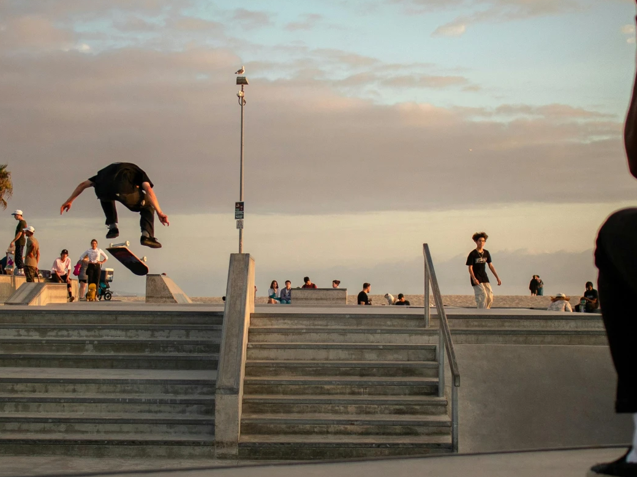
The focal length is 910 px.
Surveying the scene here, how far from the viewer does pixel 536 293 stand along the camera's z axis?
106 ft

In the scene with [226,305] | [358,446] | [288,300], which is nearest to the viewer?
[358,446]

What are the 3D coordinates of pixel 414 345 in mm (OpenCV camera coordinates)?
(1293, 1450, 12407)

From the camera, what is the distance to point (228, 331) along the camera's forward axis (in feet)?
38.9

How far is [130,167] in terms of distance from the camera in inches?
623

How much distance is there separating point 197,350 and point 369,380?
249 centimetres

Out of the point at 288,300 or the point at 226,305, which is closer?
the point at 226,305

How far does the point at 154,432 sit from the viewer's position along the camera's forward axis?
1068 cm

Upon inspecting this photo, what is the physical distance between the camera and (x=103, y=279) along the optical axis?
1219 inches

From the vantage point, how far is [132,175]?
51.9 feet

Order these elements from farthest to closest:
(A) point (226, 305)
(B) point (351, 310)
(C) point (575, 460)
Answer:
(B) point (351, 310) > (A) point (226, 305) > (C) point (575, 460)

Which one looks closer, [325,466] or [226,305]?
[325,466]

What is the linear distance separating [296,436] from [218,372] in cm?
123

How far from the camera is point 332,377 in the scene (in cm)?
1195

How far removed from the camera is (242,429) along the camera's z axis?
35.7 feet

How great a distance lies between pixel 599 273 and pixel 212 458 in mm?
8484

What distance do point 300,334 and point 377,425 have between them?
8.40 feet

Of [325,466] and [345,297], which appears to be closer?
[325,466]

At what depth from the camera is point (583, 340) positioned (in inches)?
524

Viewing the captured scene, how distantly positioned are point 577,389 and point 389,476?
9.34m

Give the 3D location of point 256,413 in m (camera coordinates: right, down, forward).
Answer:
(-0.76, 2.14, 11.22)

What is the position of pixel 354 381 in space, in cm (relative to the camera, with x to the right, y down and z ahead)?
(46, 181, 1166)

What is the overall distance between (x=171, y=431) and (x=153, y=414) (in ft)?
1.33
